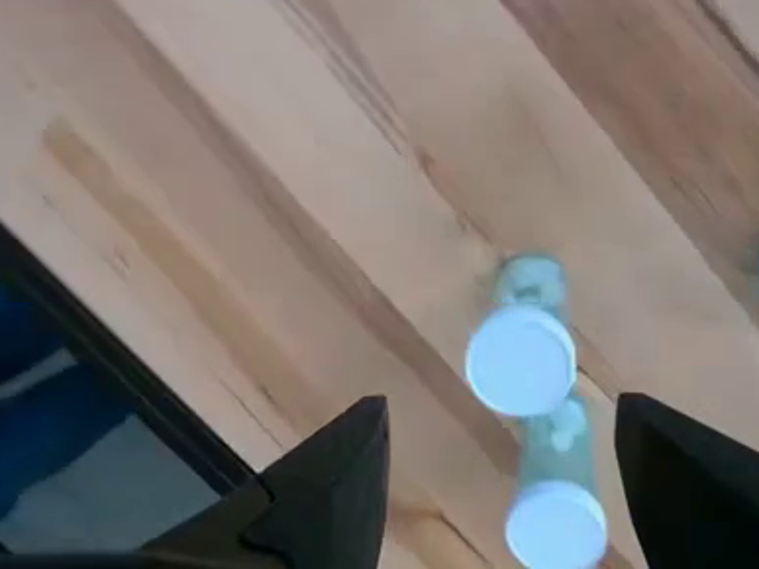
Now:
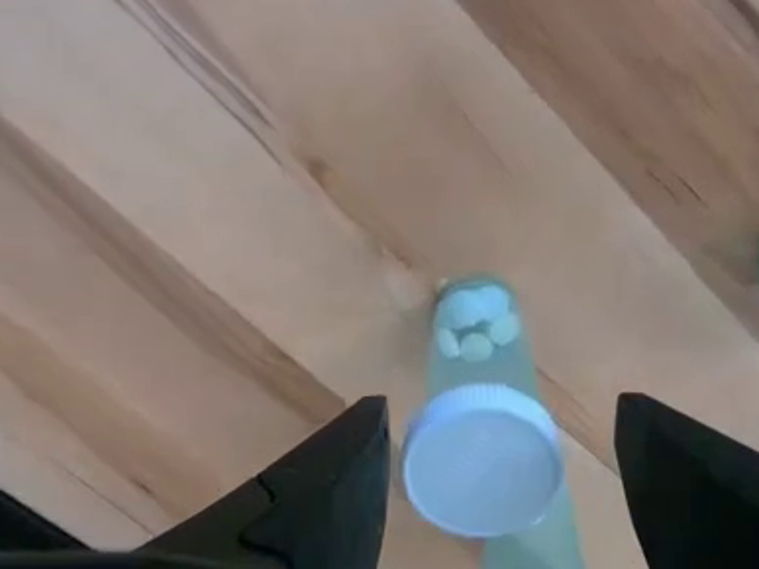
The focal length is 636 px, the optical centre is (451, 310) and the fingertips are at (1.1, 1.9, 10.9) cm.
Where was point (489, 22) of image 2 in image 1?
[561, 64]
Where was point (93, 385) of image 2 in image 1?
[245, 313]
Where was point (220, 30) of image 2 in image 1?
[368, 56]
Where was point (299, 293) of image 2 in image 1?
[402, 254]
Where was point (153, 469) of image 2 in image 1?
[278, 384]
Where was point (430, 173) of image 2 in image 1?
[507, 171]
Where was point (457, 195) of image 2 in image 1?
[526, 188]
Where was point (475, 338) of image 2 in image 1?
[529, 299]
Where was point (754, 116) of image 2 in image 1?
out of view
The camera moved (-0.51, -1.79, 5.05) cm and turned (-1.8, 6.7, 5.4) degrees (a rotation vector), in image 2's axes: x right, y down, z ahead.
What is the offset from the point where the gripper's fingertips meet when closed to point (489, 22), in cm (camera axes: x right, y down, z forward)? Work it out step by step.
Match in image 1: (561, 64)
Lens distortion: small
Without the rotation = (561, 64) rotated by (1.8, -6.7, -5.4) degrees = (462, 38)
Parallax in x = 462 − 489 = -27 px
Pixels from centre = 462 − 451 = 11 px
Depth = (focal length × move right − pixels from centre × move ahead) ÷ parallax = (636 × (-0.51) − 11 × 5.05) ÷ (-27) = (-324.36 − 55.55) ÷ (-27) = -379.91 ÷ (-27) = 14.1 cm
Right of the camera = (x − centre x) × depth ÷ focal length = (489 − 451) × 14.1 ÷ 636 = 0.8 cm
Down from the camera = (y − centre y) × depth ÷ focal length = (22 − 310) × 14.1 ÷ 636 = -6.4 cm
From the fingertips = (right, down, depth) − fingertips = (0.8, -6.4, 14.1) − (1.1, 1.9, 10.9) = (-0.3, -8.3, 3.2) cm
Between the fingers? no
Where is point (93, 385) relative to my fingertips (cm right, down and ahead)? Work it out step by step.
Match in image 1: (245, 313)
Lens distortion: small
Without the rotation = (245, 313) rotated by (1.8, -6.7, -5.4) degrees = (160, 317)
Parallax in y = 317 − 385 = -68 px
Pixels from centre = 317 − 310 = 7 px
Depth = (focal length × move down − pixels from centre × move ahead) ÷ parallax = (636 × (-1.79) − 7 × 5.05) ÷ (-68) = (-1138.44 − 35.35) ÷ (-68) = -1173.79 ÷ (-68) = 17.3 cm
Right of the camera = (x − centre x) × depth ÷ focal length = (93 − 451) × 17.3 ÷ 636 = -9.7 cm
Down from the camera = (y − centre y) × depth ÷ focal length = (385 − 310) × 17.3 ÷ 636 = 2.0 cm
From the fingertips = (right, down, depth) − fingertips = (-9.7, 2.0, 17.3) − (1.1, 1.9, 10.9) = (-10.8, 0.1, 6.4) cm
Between the fingers? no
